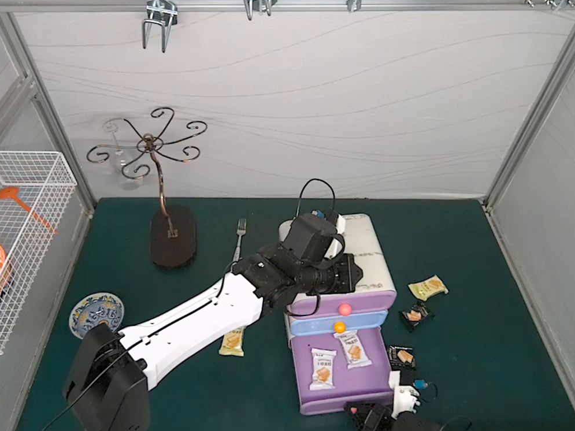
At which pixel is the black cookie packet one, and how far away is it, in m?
(410, 319), 0.984 m
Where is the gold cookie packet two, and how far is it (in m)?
(424, 290), 1.031 m
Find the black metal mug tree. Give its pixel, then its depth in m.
(172, 233), 1.129 m
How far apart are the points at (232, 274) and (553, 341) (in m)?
0.874
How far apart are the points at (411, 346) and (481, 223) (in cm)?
48.9
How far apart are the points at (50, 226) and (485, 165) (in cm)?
109.2
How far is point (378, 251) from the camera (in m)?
0.847
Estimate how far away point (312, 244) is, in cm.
60.6
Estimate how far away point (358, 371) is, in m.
0.903
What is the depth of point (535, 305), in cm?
107.9
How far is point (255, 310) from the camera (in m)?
0.563
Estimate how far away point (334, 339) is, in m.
0.941
